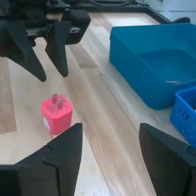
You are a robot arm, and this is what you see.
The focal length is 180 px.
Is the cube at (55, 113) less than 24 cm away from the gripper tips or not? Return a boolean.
true

